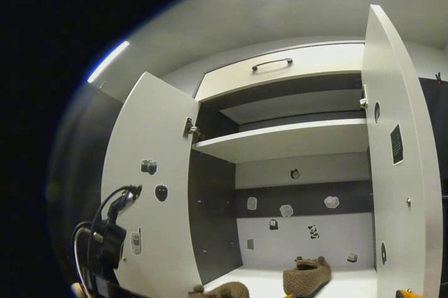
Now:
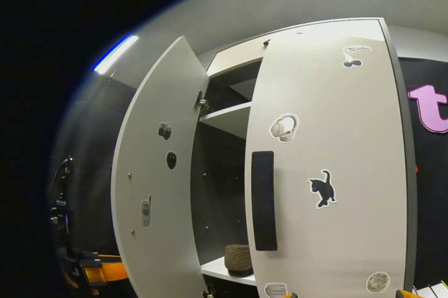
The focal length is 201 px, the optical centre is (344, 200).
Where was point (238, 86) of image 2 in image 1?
[227, 111]
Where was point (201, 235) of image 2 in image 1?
[200, 259]
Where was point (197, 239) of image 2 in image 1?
[197, 262]
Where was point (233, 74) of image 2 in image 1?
[222, 99]
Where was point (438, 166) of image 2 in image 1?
hidden
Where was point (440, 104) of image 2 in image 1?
hidden
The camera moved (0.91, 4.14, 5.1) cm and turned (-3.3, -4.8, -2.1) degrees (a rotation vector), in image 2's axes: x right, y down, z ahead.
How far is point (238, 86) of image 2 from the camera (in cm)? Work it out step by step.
Match in image 1: (227, 111)
Lens distortion: too large to triangulate
Estimated depth ≈ 51.3 cm
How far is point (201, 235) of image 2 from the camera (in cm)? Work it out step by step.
Match in image 1: (200, 259)
Lens distortion: too large to triangulate
Estimated depth ≈ 44.4 cm
